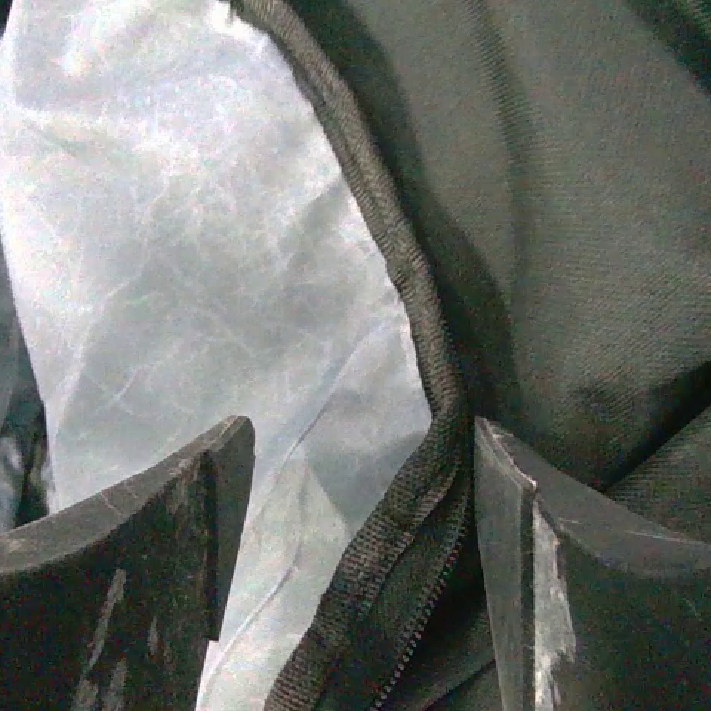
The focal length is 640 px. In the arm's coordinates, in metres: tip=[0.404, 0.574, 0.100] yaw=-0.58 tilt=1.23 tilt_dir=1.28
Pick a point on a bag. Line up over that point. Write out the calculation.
Bag: at (565, 251)
Spot straight below the gripper: (391, 437)
Error right in the image ≈ 0.050 m
Error up in the image ≈ 0.034 m
Image right, in the arm's axes = (cos(yaw), sin(yaw)) = (cos(-0.58), sin(-0.58)) = (0.836, -0.548)
Image up, in the arm's axes = (-sin(yaw), cos(yaw)) = (0.548, 0.836)
Move = error right × image right + error up × image up = 0.050 × (0.836, -0.548) + 0.034 × (0.548, 0.836) = (0.060, 0.001) m
Goal = tip + move = (0.404, 0.574) + (0.060, 0.001) = (0.464, 0.575) m
Length of the move = √(0.060² + 0.001²) = 0.060 m
Lined up already (within 0.02 m)? 0.060 ≥ 0.02, so no
